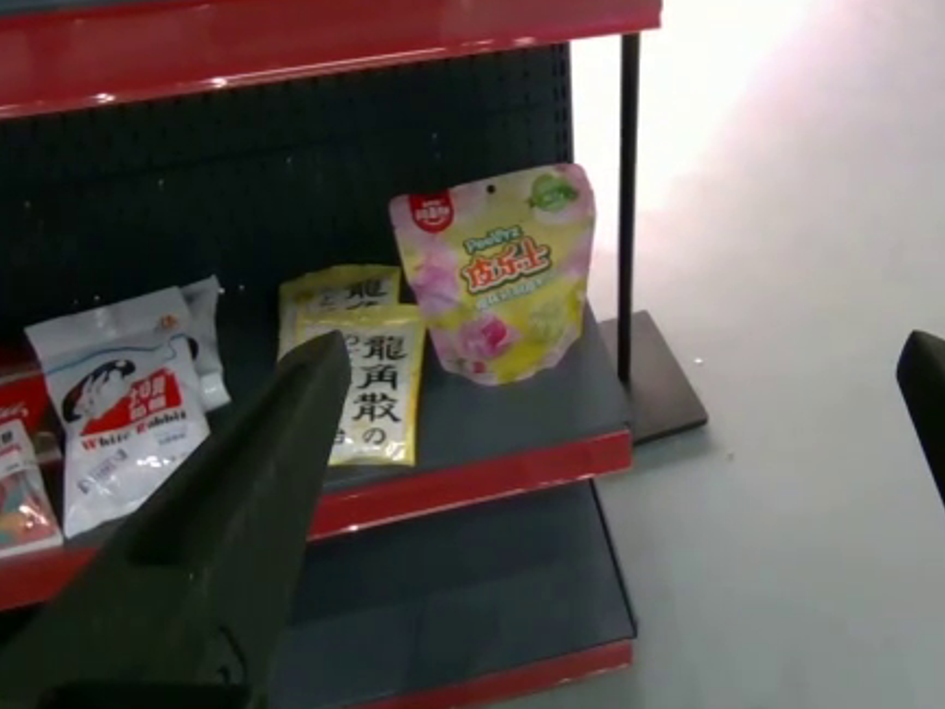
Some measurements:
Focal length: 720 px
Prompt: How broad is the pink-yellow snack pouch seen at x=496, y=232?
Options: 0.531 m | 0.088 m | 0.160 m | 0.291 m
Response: 0.160 m

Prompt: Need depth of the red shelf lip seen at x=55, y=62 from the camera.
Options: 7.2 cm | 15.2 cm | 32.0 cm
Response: 32.0 cm

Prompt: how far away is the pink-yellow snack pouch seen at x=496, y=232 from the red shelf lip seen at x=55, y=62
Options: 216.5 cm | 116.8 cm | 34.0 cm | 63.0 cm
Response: 34.0 cm

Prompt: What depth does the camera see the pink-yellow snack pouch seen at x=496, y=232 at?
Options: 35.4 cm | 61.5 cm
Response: 61.5 cm

